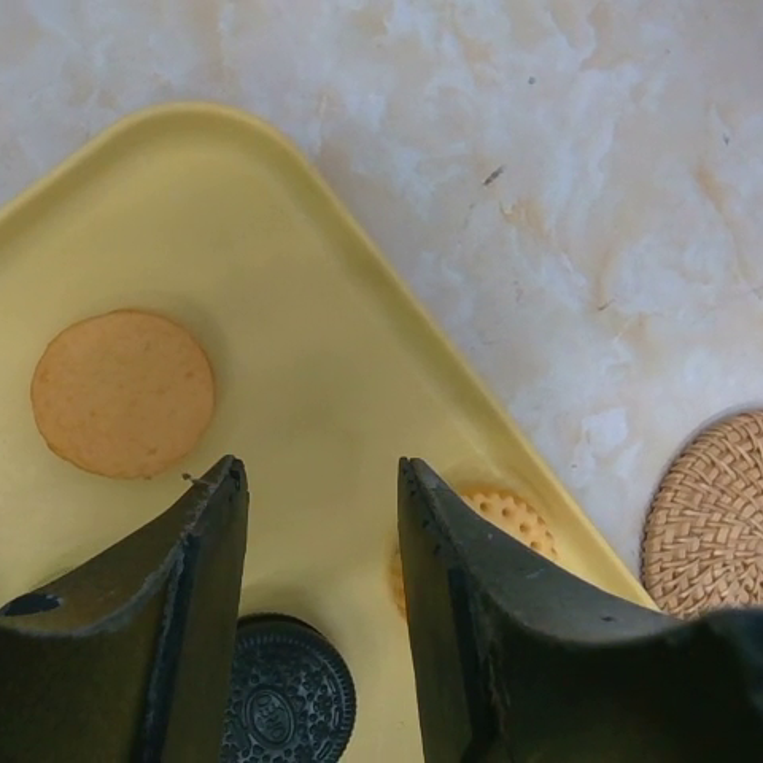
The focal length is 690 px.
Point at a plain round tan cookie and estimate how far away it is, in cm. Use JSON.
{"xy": [123, 377], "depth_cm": 16.9}
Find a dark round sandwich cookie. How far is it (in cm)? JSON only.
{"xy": [291, 687], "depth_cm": 17.8}
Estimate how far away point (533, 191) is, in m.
0.21
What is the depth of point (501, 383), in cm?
21.3
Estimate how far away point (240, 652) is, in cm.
17.4
